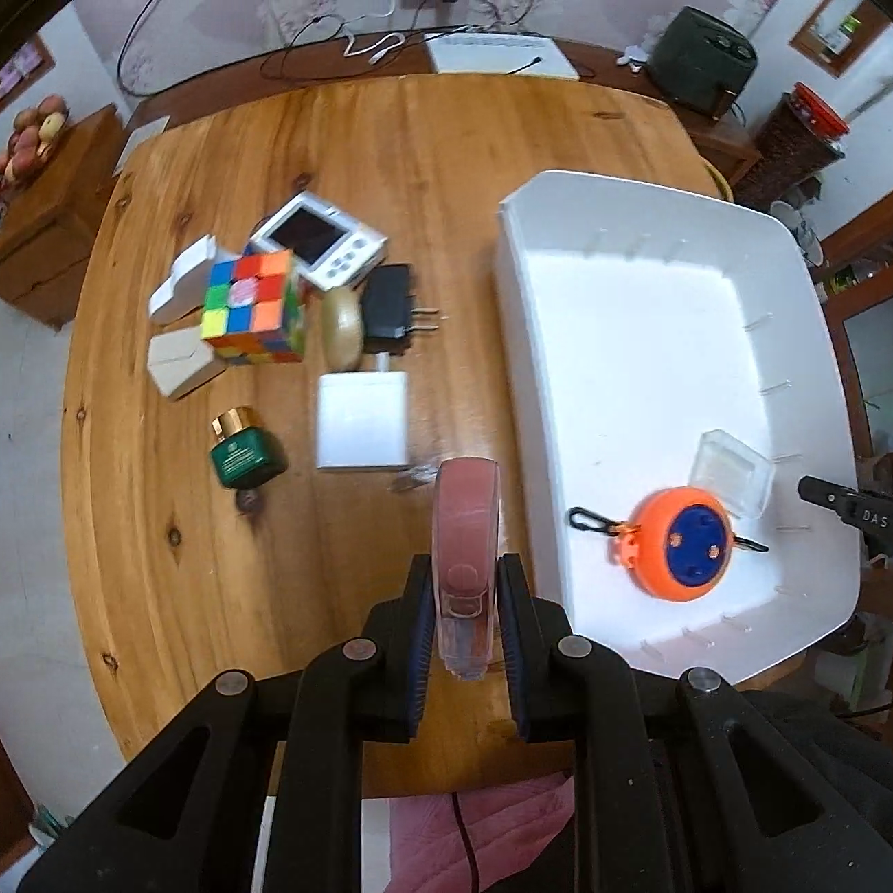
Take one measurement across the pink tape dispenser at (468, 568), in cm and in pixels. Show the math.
Actual span ≈ 1.6 cm
Opposite edges: (432, 567), (495, 570)
Span in the image = sqrt((495 - 432)^2 + (570 - 567)^2) = 63 px
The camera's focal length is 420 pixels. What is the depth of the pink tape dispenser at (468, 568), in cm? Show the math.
Depth = focal length * actual span / span in the image = 420 * 1.6 / 63 = 10.7 cm
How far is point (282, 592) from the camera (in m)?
0.246
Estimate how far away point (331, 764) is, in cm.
4.6
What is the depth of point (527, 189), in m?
0.217
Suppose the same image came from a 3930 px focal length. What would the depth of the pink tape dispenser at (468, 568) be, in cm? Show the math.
Depth = focal length * actual span / span in the image = 3930 * 1.6 / 63 = 99.8 cm
